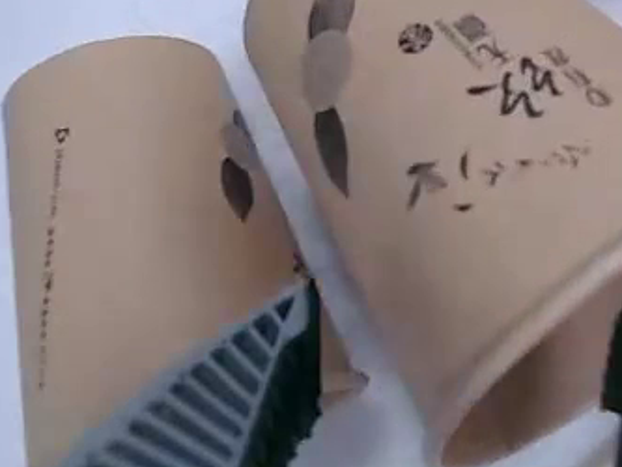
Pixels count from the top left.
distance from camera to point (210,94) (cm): 18.5
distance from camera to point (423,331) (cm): 11.2
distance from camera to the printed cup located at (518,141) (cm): 10.6
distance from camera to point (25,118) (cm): 18.3
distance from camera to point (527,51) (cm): 11.2
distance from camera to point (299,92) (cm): 13.6
